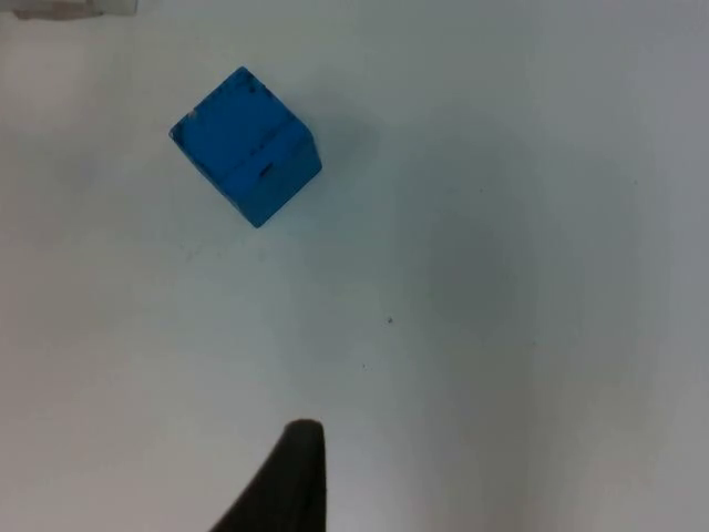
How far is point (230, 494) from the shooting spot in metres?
0.331

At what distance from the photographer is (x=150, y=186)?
0.367 m

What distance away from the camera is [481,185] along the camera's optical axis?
1.170 ft

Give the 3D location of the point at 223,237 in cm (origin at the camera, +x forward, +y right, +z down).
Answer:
(35.9, -6.9, -2.5)

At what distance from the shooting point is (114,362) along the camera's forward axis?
1.141 feet

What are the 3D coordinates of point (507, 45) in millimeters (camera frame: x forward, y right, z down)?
(372, 85, -131)

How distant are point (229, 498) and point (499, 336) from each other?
155 mm

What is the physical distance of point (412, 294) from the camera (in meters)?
0.347

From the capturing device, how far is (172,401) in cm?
34.2

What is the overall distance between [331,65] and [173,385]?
0.632 feet

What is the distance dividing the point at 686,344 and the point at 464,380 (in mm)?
109

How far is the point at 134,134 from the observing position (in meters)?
0.374

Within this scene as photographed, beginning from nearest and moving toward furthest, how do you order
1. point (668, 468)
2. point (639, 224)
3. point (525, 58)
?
point (668, 468) → point (639, 224) → point (525, 58)

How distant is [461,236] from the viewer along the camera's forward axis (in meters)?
0.351

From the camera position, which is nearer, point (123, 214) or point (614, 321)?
point (614, 321)

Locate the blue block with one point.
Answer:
(246, 145)

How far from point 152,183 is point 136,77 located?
0.064 meters
